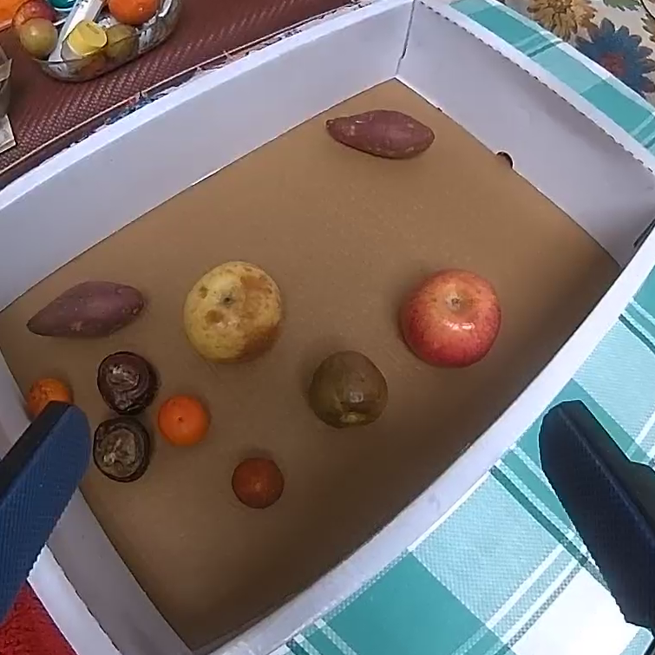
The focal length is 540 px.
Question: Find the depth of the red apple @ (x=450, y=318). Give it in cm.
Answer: 32.9 centimetres

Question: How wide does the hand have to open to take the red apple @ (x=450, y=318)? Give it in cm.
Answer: 6.7 centimetres

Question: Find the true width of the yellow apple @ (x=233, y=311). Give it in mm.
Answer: 63 millimetres

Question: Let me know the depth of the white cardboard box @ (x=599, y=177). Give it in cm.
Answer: 39.0 centimetres

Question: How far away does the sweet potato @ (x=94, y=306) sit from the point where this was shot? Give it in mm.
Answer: 343 millimetres

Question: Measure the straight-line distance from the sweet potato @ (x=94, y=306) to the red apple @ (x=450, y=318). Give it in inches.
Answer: 9.3 inches

